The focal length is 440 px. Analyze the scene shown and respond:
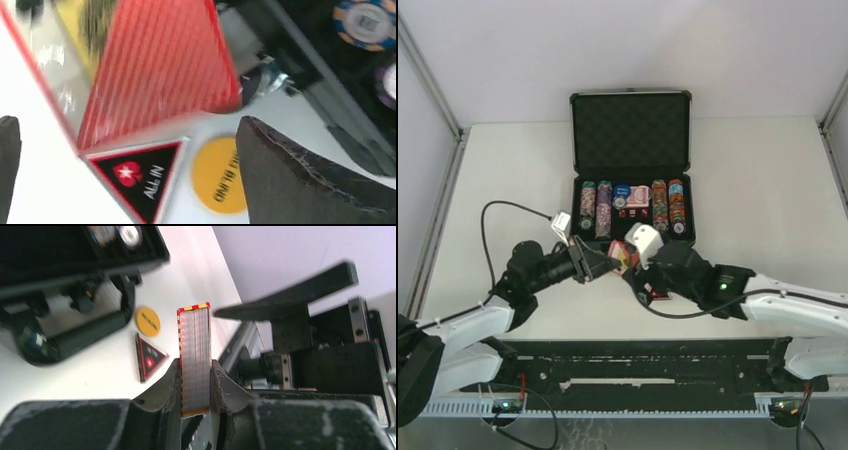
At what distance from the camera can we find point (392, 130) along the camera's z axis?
0.904ft

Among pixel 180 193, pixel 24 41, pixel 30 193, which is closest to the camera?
pixel 24 41

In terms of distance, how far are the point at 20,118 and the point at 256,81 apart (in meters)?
0.14

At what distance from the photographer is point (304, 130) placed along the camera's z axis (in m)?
0.31

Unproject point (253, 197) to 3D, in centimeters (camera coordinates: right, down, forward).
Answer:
(1.6, 2.5, 13.6)

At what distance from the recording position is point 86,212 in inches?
10.55

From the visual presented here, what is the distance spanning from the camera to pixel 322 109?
287 mm

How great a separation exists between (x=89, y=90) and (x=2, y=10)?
3.8 cm

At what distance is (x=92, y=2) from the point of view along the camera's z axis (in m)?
0.14

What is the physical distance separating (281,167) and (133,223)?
18.3cm

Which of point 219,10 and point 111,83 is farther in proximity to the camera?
point 219,10

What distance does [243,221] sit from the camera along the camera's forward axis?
0.29 meters

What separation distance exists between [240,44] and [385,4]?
0.09 meters

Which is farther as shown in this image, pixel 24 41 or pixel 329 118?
pixel 329 118

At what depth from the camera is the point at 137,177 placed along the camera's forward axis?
0.886 feet

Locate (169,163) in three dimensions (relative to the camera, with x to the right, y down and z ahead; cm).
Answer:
(-1.9, 3.1, 27.6)

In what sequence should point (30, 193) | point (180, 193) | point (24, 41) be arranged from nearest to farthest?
1. point (24, 41)
2. point (30, 193)
3. point (180, 193)

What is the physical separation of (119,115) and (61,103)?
0.02 metres

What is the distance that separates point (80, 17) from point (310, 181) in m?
0.09

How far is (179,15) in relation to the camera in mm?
144

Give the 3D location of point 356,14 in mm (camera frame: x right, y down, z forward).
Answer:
(100, -63, 292)

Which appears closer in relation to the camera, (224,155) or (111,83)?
(111,83)

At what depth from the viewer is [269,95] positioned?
0.990 ft
